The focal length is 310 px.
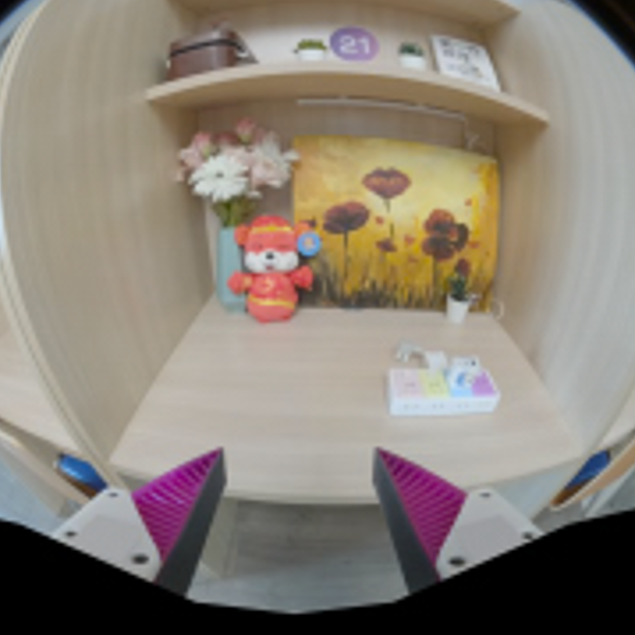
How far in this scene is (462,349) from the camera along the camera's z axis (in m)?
0.588

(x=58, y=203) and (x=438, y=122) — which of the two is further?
(x=438, y=122)

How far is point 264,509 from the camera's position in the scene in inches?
38.63

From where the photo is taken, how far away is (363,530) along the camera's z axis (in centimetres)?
90.9

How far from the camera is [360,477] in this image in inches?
13.85

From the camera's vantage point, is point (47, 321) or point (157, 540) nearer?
point (157, 540)

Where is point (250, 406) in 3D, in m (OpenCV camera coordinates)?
(-0.104, 0.137, 0.461)

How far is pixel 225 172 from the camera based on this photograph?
0.547 meters

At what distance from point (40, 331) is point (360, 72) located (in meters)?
0.569

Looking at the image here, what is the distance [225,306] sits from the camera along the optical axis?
0.709 m

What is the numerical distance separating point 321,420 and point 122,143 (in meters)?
0.534

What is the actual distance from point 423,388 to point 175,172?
623 millimetres

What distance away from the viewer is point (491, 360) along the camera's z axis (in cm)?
55.5

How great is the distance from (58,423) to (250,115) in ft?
2.552

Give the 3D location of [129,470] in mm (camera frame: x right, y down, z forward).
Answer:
(-264, 215, 340)

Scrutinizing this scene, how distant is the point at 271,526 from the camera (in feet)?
3.012

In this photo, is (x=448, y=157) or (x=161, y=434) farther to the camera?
(x=448, y=157)

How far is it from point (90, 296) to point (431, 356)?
541 millimetres

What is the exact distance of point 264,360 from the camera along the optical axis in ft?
1.860

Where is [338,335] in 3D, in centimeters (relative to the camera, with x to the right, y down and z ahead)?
(4.4, 3.6, 63.6)

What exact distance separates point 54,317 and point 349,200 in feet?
1.963

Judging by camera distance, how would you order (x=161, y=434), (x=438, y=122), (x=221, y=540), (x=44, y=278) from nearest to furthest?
(x=44, y=278) → (x=161, y=434) → (x=438, y=122) → (x=221, y=540)

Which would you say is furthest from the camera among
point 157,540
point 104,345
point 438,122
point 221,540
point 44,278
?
point 221,540
